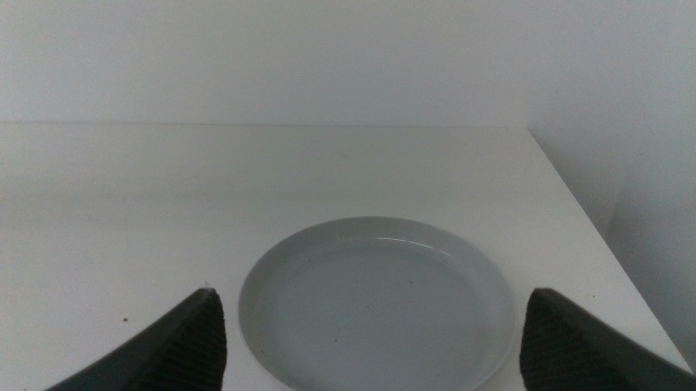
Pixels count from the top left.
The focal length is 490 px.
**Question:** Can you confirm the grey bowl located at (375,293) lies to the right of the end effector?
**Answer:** Yes.

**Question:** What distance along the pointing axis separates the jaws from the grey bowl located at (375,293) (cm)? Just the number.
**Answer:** 21.4

